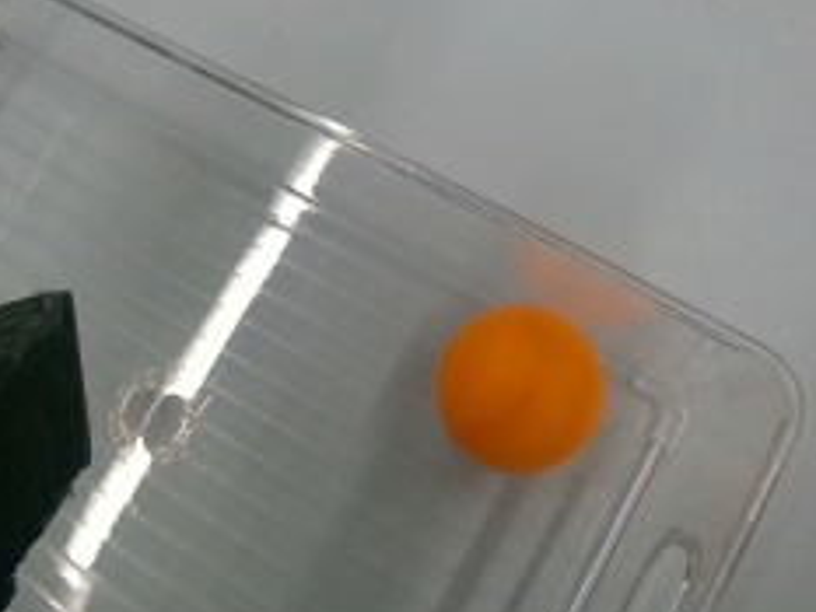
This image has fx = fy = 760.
Tell me how wide the orange ball is. (in inches) Format: JSON -> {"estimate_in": 1.5}
What's the depth of the orange ball in this frame (inches)? Format: JSON -> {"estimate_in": 6.8}
